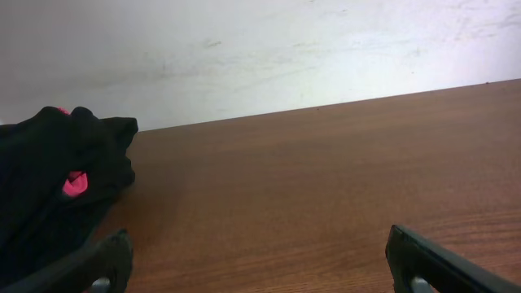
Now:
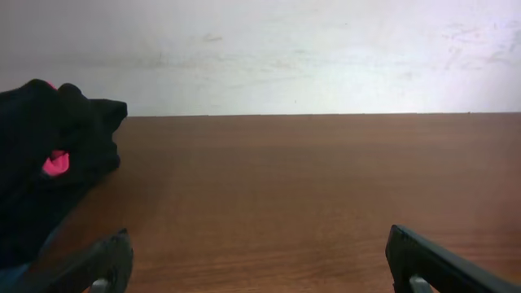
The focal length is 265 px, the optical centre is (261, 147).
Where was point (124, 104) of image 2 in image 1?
[134, 120]
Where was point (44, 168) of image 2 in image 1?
[64, 190]
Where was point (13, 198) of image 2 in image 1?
[38, 222]
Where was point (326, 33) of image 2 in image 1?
[325, 22]
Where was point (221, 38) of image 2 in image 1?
[220, 42]
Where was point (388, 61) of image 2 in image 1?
[393, 41]
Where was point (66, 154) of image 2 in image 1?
[84, 174]
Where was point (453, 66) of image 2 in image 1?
[463, 36]
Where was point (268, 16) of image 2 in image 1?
[263, 14]
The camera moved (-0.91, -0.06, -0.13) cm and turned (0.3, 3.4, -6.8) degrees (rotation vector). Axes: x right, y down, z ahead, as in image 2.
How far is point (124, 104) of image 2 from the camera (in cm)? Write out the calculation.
In image 1: (134, 120)
Lens distortion: small
With the camera's turn undone = (134, 120) rotated by (-0.3, -3.4, 6.8) degrees = (118, 104)
Parallax in x = 118 - 124 = -6 px, too small to triangulate
Estimated depth ~ 42.4 cm
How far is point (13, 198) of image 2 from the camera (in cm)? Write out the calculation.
In image 1: (38, 222)
Lens distortion: small
With the camera's turn undone = (38, 222) rotated by (-0.3, -3.4, 6.8) degrees = (1, 198)
Parallax in x = 1 - 13 = -12 px
Pixels from centre = 1 - 261 = -260 px
Depth = (focal length * move right - pixels from centre * move ahead) / parallax = (265 * (-0.91) - (-260) * (-0.13)) / (-12) = (-241.15 - 33.8) / (-12) = -274.95 / (-12) = 22.9 cm
